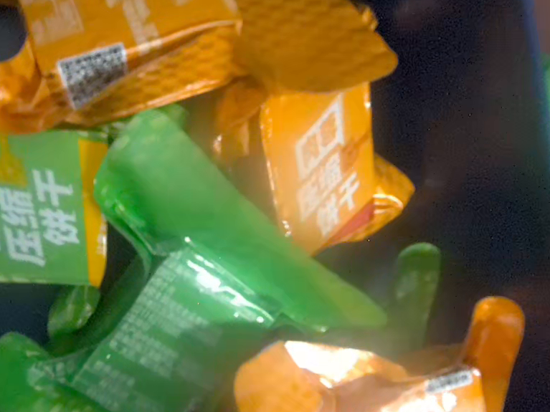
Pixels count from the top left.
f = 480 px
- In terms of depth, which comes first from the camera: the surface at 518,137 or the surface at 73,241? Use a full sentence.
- When the surface at 518,137 and the surface at 73,241 are compared by distance to the camera, the closer is the surface at 73,241.
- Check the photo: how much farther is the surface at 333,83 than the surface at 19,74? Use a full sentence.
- The surface at 333,83 is farther from the camera than the surface at 19,74 by 0.022 metres.
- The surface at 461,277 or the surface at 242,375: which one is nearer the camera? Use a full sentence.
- Of the surface at 461,277 and the surface at 242,375, the shallower in depth is the surface at 242,375.
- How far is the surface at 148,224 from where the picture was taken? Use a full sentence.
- The surface at 148,224 has a depth from the camera of 0.105 metres.
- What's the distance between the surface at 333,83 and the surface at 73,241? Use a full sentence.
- Measured point to point, the surface at 333,83 and the surface at 73,241 are 0.065 metres apart.
